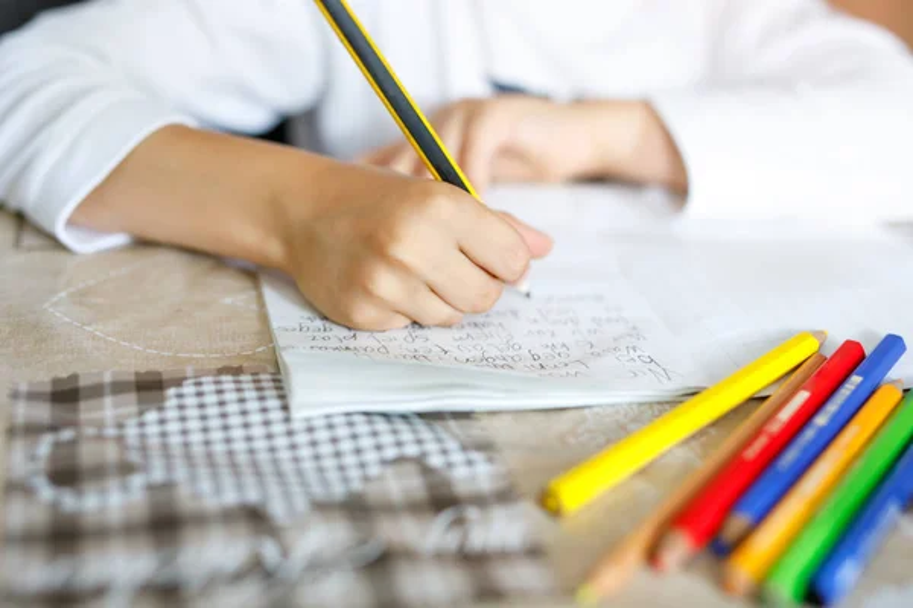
So how far away from us is the blue colored pencil at (808, 443) in this picture (centimeters)? -> Looks like 37.3 centimeters.
How far is the yellow colored pencil at (674, 426) from the cuff of sleeve at (96, 167) (centimeters)? -> Looks like 27.3 centimeters.
What's the camera's distance to the cuff of sleeve at (96, 167) (centimeters)? -> About 52.1 centimeters.
Quick one: the yellow colored pencil at (674, 426) nearer the lens than the notebook page at (508, 338)? Return a boolean. -> true
